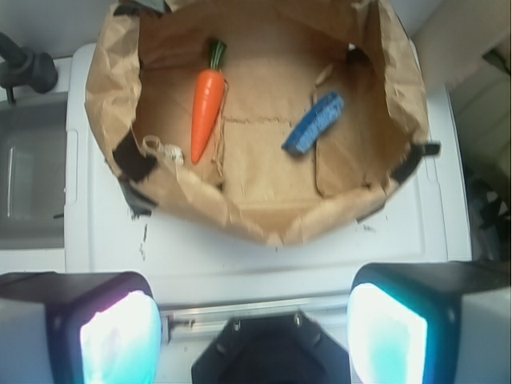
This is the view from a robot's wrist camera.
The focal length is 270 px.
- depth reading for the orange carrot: 26.7 centimetres
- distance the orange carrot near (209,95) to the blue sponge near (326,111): 11.9 centimetres
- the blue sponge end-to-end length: 7.5 centimetres
